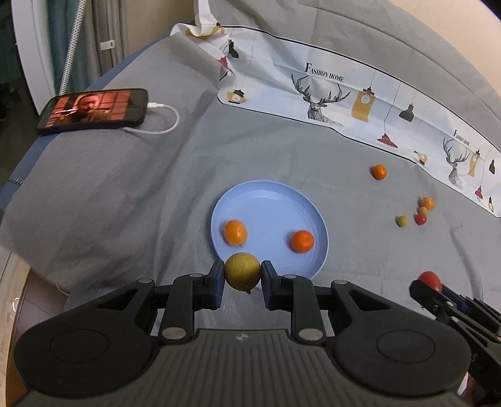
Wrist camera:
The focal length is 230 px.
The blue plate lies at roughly 0.397 meters from the camera.
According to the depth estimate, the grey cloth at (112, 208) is 0.226 meters from the camera.
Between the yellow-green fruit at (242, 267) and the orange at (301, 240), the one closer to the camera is the yellow-green fruit.
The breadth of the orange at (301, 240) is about 0.039 meters.
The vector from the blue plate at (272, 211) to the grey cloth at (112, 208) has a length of 0.257 meters.
